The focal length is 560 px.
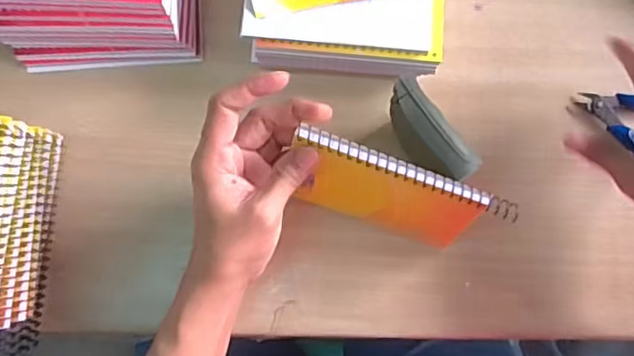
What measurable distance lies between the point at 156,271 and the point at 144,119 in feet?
0.394

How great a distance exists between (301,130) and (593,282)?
0.828ft

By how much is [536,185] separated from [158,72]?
0.313m

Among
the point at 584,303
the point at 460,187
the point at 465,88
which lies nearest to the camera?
the point at 460,187

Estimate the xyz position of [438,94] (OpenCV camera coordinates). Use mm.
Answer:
(100, -68, 441)

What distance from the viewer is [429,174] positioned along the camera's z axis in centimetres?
33.7

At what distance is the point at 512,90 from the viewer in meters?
0.434

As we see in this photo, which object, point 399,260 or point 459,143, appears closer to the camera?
point 459,143

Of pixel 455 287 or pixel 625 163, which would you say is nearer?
pixel 625 163

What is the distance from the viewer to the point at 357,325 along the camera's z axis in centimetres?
40.4

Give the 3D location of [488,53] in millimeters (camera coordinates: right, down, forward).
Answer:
(142, -102, 444)

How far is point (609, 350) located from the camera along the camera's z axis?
44.02 inches

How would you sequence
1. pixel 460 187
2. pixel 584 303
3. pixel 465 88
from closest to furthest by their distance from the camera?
pixel 460 187, pixel 584 303, pixel 465 88

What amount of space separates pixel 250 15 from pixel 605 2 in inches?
11.50

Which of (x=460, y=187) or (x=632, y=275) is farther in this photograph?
(x=632, y=275)

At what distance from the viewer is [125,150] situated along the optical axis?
1.496ft

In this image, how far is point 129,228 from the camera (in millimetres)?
447

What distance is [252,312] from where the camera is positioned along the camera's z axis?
0.414m

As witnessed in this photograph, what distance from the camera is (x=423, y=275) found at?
409mm

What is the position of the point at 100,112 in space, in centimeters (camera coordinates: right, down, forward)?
(-16.4, -5.1, 46.0)

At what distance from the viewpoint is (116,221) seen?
1.464 ft

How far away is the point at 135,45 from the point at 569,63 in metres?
0.341

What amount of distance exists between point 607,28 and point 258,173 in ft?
1.009
